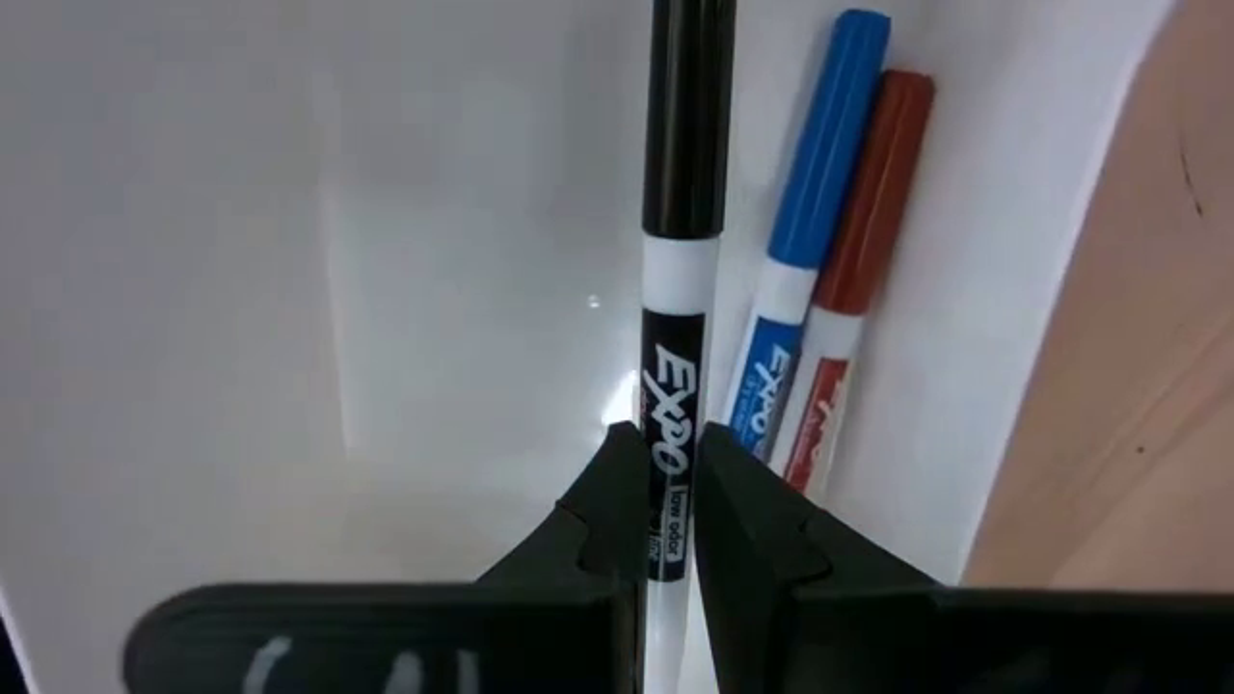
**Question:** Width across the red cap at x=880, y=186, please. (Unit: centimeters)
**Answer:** 1 centimetre

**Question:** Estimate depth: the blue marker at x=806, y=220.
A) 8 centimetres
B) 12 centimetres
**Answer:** B

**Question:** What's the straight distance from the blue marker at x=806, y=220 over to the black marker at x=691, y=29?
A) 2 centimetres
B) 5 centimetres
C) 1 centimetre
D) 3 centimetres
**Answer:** B

